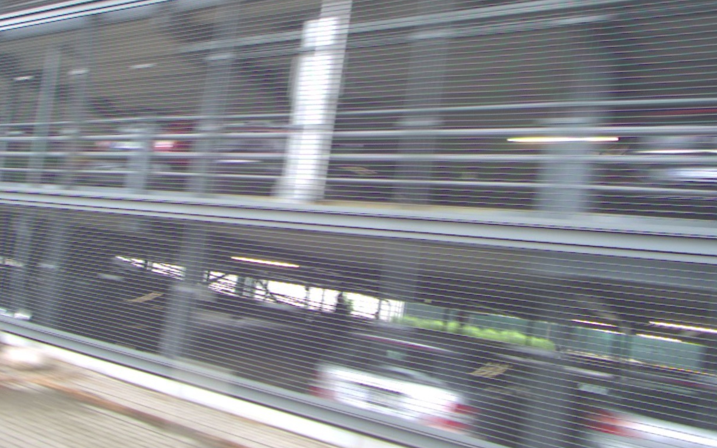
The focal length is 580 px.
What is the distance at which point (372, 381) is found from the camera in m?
5.81

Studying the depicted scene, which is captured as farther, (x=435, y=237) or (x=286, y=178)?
(x=286, y=178)

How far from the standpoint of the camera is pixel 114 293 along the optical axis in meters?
6.81

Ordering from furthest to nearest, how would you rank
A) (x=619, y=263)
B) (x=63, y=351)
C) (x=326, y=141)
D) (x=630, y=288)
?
(x=63, y=351), (x=326, y=141), (x=619, y=263), (x=630, y=288)

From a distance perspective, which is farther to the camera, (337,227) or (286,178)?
(286,178)

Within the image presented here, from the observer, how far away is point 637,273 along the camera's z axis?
4.89 metres

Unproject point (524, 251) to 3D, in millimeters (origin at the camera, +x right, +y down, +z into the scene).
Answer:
(1380, 233, 5103)

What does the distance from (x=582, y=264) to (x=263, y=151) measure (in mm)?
3319

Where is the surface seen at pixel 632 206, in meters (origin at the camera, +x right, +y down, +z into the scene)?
(2.17, -0.12, 4.99)

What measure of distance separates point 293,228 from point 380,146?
1155mm

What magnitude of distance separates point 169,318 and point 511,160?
3941 mm

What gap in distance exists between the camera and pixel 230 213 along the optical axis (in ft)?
20.4

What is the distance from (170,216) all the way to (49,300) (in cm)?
237

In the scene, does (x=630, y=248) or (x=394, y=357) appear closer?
(x=630, y=248)

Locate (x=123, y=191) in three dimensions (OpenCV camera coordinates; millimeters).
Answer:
(-3045, -408, 7274)

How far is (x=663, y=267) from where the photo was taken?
16.0 ft

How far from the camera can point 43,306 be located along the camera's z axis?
286 inches

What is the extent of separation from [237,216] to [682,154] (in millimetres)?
3976

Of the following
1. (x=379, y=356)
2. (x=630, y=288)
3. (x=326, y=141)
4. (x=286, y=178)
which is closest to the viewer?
(x=630, y=288)

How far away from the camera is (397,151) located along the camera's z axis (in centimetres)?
564

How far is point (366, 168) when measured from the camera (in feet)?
19.0

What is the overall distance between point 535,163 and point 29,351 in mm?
5765

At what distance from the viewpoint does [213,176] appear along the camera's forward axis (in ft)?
21.4
